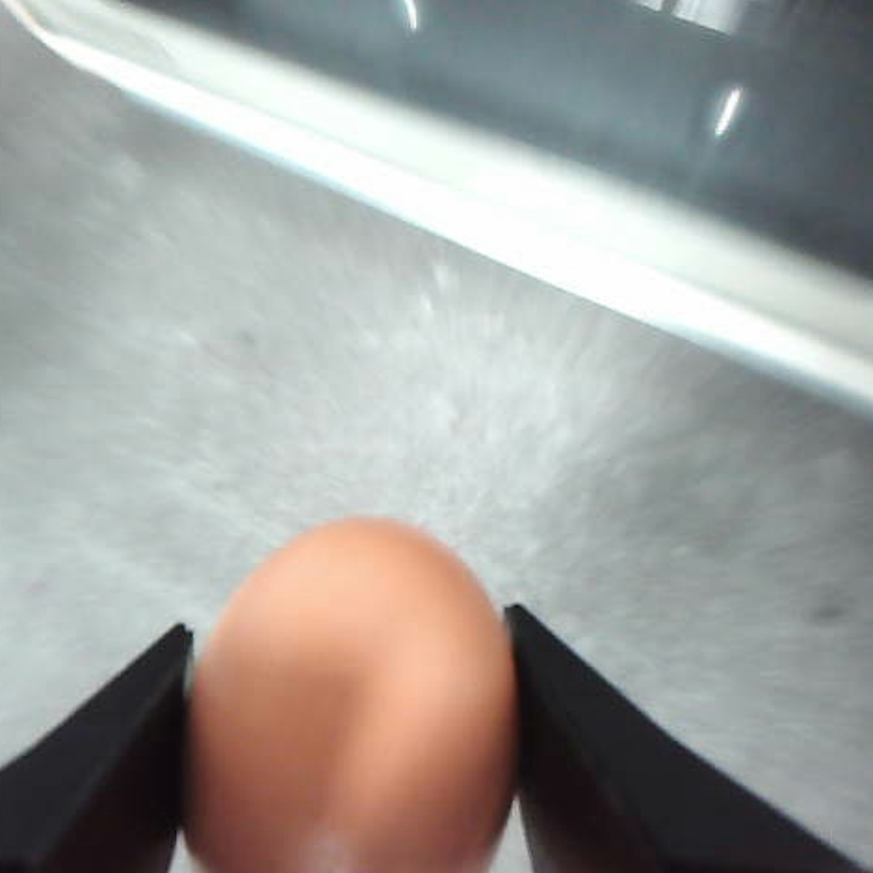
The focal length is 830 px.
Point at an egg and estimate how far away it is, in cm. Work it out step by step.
Location: (351, 755)
Edges: (190, 703), (515, 703)
Size in the image = 515 - 190 = 325 px
True size ≈ 3.9 cm
Depth = focal length · true size / size in the image = 830 · 3.9 / 325 = 10.0 cm
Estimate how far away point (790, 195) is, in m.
0.250
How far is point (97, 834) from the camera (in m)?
0.080
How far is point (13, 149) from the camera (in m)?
0.321
